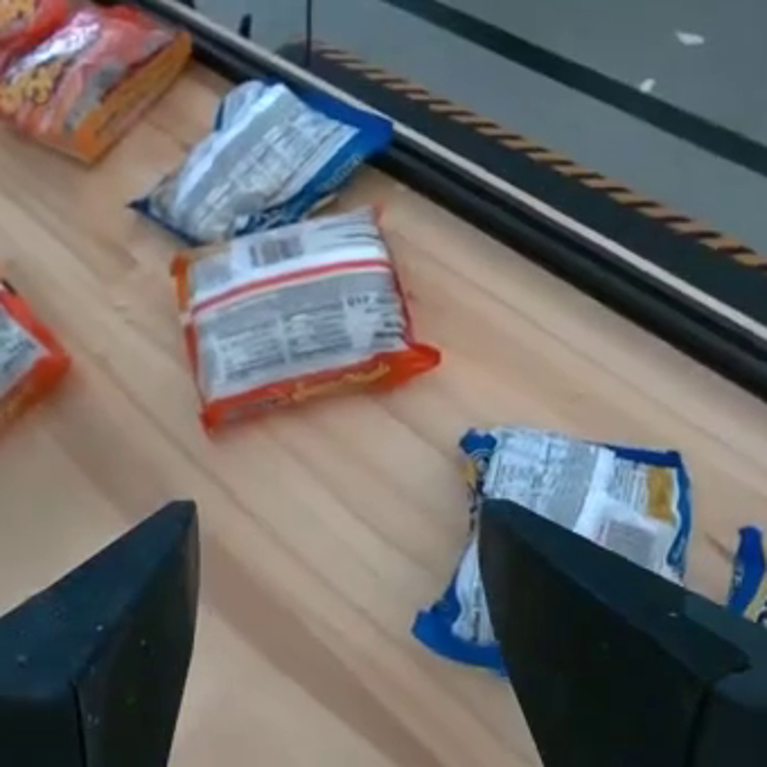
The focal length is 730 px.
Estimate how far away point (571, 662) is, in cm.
8.1
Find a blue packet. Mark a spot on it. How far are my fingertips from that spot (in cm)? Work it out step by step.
Where the fingertips would meet: pixel (349, 527), depth ≈ 10.9 cm
Blue packet: pixel (280, 152), depth ≈ 45.4 cm
Ahead = object depth − fingertip depth = 45.4 − 10.9 = 34.5 cm
Right of the fingertips ≈ -0.9 cm
Down from the fingertips ≈ -17.4 cm
Total distance = √(ahead² + right² + down²) = √(34.5² + (-0.9)² + (-17.4)²) = 38.6 cm
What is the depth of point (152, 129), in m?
0.55
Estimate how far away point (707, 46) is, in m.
1.56
